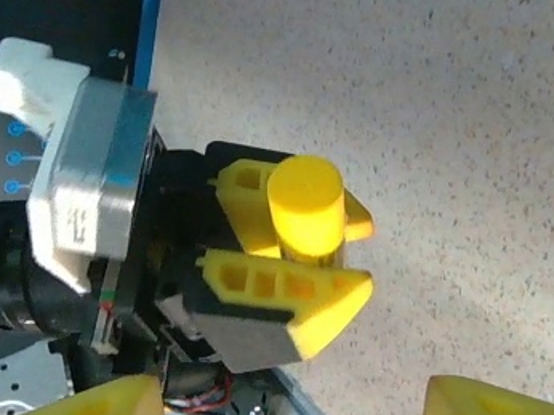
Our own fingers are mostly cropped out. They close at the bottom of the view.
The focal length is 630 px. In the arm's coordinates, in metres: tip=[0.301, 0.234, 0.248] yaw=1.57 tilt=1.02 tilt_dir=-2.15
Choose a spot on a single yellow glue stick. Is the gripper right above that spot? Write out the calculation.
Single yellow glue stick: pixel (303, 207)
Spot straight below the gripper: right of the picture
Error right in the picture ≈ -0.086 m
Error up in the picture ≈ 0.026 m
Picture right, in the arm's axes = (cos(yaw), sin(yaw)) = (cos(1.57), sin(1.57)) = (0.001, 1.000)
Picture up, in the arm's axes = (-sin(yaw), cos(yaw)) = (-1.000, 0.001)
Move = error right × picture right + error up × picture up = -0.086 × (0.001, 1.000) + 0.026 × (-1.000, 0.001) = (-0.026, -0.086) m
Goal = tip + move = (0.301, 0.234) + (-0.026, -0.086) = (0.275, 0.148) m
Distance to move = √((-0.026)² + (-0.086)²) = 0.090 m
Lined up (within 0.02 m)? 0.090 ≥ 0.02, so no
